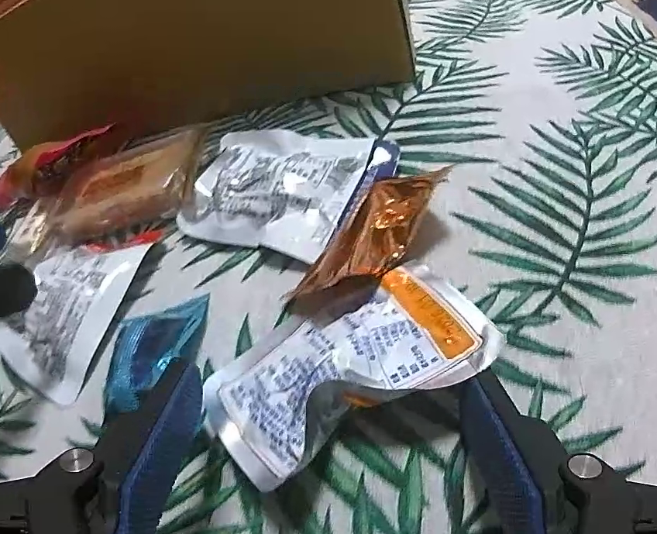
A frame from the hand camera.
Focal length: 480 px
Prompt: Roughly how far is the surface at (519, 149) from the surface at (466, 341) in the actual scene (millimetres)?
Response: Around 110 millimetres.

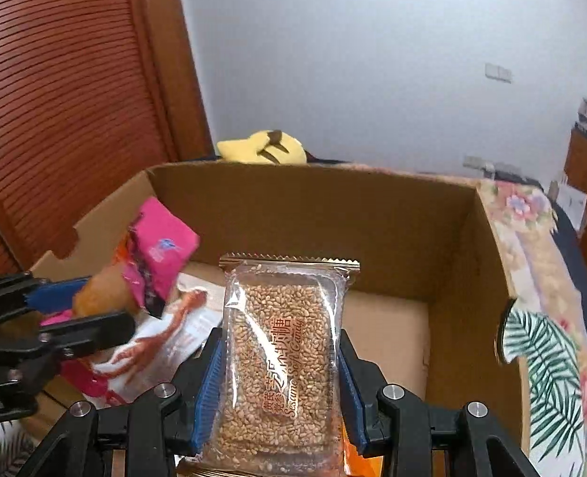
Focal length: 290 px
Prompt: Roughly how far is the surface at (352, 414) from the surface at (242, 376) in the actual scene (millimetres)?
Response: Around 47 millimetres.

